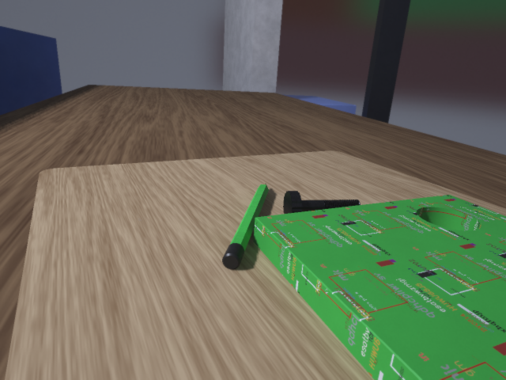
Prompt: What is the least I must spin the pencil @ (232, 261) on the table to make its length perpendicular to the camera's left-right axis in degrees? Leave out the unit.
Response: 8

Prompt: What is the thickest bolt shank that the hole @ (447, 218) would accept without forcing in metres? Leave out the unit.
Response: 0.041

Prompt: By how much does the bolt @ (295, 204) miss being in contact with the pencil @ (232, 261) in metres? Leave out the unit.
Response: 0.017

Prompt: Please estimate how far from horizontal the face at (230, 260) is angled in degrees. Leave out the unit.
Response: 88

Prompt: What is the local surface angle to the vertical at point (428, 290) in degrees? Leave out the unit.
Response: 90

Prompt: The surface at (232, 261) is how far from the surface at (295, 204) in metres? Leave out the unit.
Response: 0.078

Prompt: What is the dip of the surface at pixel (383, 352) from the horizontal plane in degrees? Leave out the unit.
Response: 90

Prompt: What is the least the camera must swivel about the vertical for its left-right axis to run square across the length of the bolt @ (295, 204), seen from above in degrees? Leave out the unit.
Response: 78

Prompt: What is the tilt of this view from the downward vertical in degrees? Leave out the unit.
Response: 71

